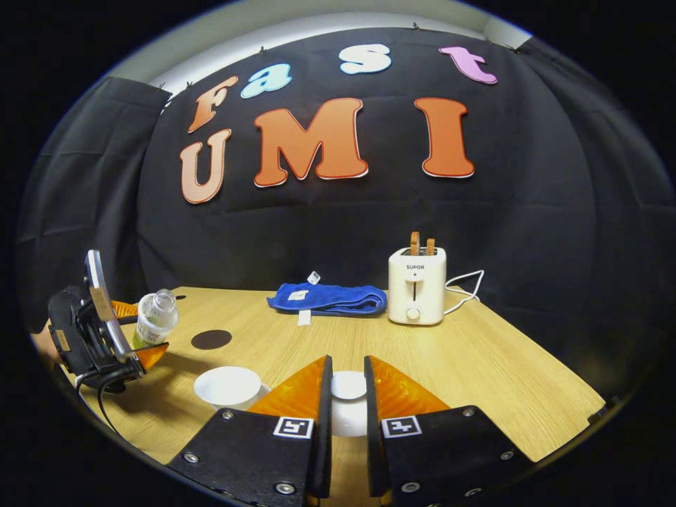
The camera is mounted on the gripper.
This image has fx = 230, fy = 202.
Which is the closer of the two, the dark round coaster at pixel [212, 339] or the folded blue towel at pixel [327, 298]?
the dark round coaster

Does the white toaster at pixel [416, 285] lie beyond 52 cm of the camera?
nope

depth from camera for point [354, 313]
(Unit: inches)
approximately 20.1 in

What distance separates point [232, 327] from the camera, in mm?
approximately 468 mm

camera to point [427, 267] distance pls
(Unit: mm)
approximately 398 mm

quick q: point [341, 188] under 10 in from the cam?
nope

